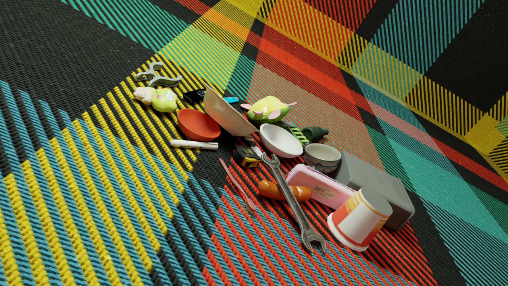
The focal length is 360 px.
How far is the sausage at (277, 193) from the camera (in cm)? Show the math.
Edges: (257, 187), (311, 196)
Physical span ≈ 13.6 cm
Apparent span = √((311 - 257)² + (196 - 187)²) = 55 px
Depth = focal length × physical span / apparent span = 360 × 13.6 / 55 = 89.0 cm
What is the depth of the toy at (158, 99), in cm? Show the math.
Edges: (133, 95), (177, 99)
Physical span ≈ 11.6 cm
Apparent span = √((177 - 133)² + (99 - 95)²) = 44 px
Depth = focal length × physical span / apparent span = 360 × 11.6 / 44 = 94.9 cm
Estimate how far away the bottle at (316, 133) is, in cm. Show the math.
Edges: (302, 132), (328, 131)
Physical span ≈ 9.9 cm
Apparent span = √((328 - 302)² + (132 - 131)²) = 26 px
Depth = focal length × physical span / apparent span = 360 × 9.9 / 26 = 137.1 cm
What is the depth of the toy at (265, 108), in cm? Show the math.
Edges: (247, 117), (296, 101)
Physical span ≈ 17.2 cm
Apparent span = √((296 - 247)² + (117 - 101)²) = 52 px
Depth = focal length × physical span / apparent span = 360 × 17.2 / 52 = 119.1 cm
